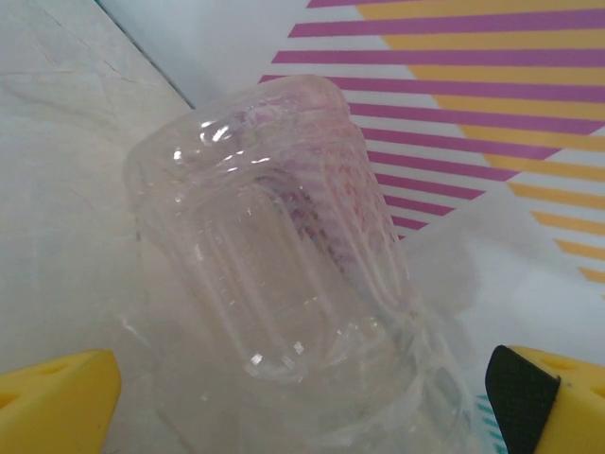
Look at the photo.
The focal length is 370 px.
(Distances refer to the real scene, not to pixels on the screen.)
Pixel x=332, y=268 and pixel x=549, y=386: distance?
3.5 in
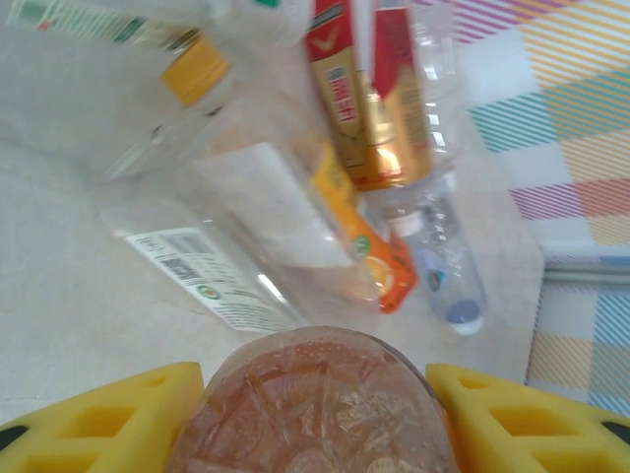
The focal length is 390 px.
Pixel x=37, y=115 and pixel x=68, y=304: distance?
3.4 in
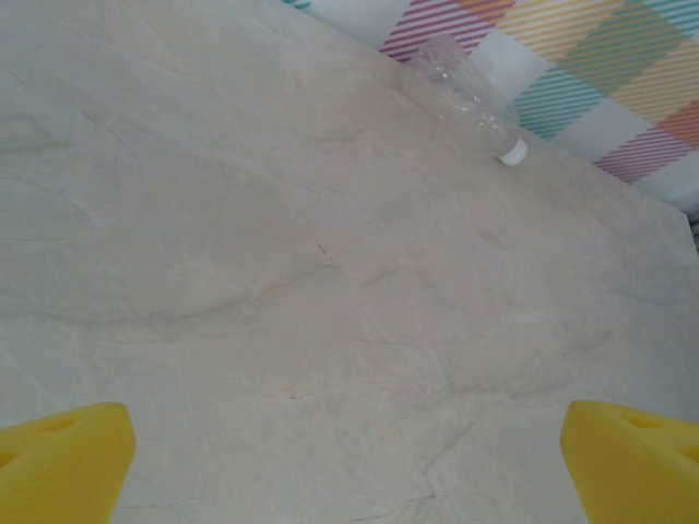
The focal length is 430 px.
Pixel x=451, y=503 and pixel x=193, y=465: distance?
7.4 in
